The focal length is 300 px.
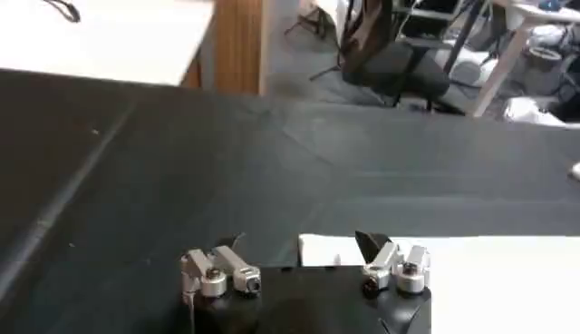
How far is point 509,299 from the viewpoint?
0.763 feet

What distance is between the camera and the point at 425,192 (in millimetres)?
312

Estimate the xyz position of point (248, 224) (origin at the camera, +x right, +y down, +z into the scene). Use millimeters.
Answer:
(-35, 46, 253)

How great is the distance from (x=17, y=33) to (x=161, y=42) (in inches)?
8.39

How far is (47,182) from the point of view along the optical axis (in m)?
0.257

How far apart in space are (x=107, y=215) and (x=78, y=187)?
0.148 feet

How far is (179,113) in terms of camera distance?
0.358 m

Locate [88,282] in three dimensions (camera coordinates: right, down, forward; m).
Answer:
(-0.136, 0.076, 0.200)

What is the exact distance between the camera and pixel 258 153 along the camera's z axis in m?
0.323

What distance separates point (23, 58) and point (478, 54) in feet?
9.876

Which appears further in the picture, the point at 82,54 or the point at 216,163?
the point at 82,54

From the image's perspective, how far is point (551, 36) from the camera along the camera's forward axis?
163.4cm

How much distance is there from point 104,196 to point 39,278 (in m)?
0.075

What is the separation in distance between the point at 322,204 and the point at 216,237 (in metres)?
0.101

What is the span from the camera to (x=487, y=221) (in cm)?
29.3

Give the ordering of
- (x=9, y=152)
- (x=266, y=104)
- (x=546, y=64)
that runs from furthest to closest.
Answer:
(x=546, y=64) → (x=266, y=104) → (x=9, y=152)

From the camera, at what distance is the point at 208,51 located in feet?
3.002

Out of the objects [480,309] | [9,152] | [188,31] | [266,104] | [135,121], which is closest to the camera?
[480,309]

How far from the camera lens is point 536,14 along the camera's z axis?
3.975 feet

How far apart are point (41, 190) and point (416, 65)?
136.9cm

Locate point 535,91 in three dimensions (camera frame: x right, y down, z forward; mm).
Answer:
(2135, -691, 2588)
